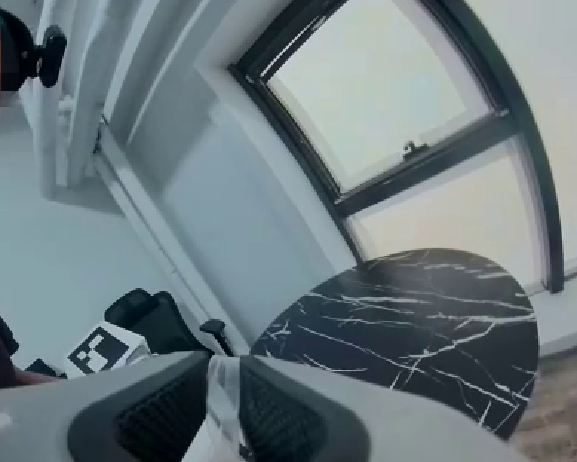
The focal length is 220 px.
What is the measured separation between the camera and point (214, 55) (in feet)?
2.664

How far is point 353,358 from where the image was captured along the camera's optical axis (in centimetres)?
50.4

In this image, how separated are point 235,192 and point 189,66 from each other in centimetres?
60.0

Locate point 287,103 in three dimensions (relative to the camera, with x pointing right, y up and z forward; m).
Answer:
(0.016, 0.630, 1.050)

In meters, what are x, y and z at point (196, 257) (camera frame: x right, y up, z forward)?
(-0.562, -0.166, 1.292)

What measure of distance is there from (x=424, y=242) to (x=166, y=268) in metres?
1.359

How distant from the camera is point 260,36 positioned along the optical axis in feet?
2.870

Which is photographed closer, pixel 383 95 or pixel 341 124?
pixel 383 95

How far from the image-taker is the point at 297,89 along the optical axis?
1.005m

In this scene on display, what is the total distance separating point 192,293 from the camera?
3.691 ft

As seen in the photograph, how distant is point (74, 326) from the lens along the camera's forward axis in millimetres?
847

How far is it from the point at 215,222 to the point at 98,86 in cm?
85.2

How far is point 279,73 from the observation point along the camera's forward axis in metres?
0.988

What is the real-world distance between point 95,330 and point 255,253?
2.972 ft

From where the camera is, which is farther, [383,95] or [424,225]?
[424,225]

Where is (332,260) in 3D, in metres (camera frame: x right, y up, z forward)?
(0.189, -0.123, 0.960)

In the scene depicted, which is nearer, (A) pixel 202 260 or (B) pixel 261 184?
(B) pixel 261 184

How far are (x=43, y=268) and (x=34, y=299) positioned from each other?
0.198 m

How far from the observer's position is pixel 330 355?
1.811ft

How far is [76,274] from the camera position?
94.9 centimetres

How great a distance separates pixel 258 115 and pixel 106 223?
1.223 metres
